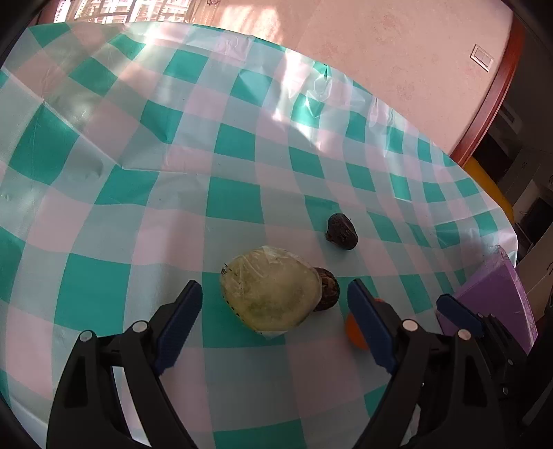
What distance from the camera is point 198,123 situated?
0.830 ft

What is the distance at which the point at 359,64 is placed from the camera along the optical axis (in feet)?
1.979

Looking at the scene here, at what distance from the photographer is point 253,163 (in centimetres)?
27.2

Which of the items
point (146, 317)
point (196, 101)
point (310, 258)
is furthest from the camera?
point (196, 101)

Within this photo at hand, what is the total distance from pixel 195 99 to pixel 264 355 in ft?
1.034

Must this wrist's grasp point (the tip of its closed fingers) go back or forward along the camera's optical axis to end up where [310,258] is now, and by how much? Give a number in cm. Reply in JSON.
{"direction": "forward", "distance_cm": 6.8}

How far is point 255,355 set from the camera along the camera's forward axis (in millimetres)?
121

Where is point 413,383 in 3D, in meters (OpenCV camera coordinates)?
(0.041, 0.046, 0.040)

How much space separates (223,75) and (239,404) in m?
0.388

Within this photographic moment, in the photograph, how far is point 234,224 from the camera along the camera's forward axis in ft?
0.626

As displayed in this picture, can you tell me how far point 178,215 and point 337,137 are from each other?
1.040 feet

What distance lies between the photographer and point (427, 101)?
522 millimetres

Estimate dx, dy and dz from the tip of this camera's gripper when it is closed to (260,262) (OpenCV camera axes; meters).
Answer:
(-0.009, -0.013, 0.001)

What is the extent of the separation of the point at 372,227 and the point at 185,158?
0.262 metres

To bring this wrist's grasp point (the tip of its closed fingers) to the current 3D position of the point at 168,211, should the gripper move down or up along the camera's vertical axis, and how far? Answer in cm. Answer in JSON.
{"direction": "up", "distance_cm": 4.8}

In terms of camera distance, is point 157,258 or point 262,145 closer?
point 157,258

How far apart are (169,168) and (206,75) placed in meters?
0.173

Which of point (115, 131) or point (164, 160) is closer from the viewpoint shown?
point (115, 131)

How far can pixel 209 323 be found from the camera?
124 mm

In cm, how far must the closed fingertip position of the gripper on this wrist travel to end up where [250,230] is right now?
7.4

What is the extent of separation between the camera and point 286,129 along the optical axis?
0.331m

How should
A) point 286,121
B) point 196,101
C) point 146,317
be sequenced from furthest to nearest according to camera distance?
point 286,121
point 196,101
point 146,317

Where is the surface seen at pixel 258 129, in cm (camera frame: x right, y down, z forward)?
(-2.6, -15.0, 30.3)

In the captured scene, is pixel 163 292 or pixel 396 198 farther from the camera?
pixel 396 198

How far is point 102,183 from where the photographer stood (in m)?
0.156

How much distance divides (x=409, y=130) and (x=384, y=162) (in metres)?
0.125

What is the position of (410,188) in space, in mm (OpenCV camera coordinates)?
(297, -85, 396)
